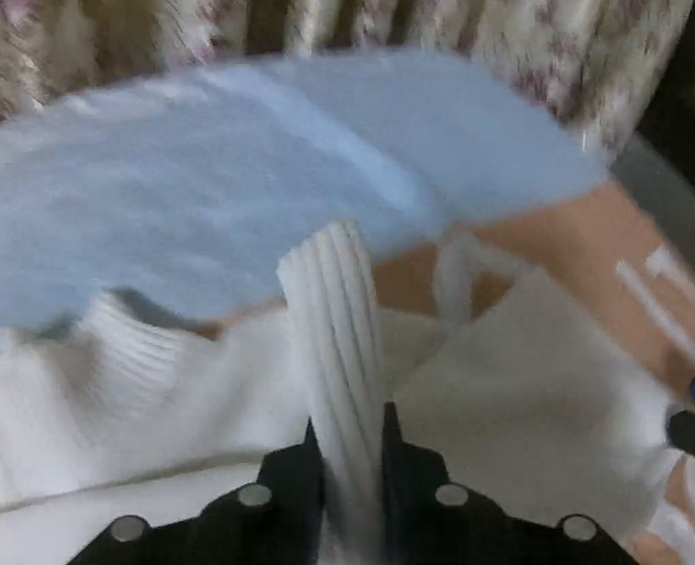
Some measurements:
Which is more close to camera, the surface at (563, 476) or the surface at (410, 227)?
surface at (563, 476)
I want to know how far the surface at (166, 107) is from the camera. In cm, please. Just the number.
26.7
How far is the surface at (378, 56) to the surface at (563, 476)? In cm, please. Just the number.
37.8
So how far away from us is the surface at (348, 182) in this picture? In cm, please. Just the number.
24.6
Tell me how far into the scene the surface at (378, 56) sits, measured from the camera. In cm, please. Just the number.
36.7
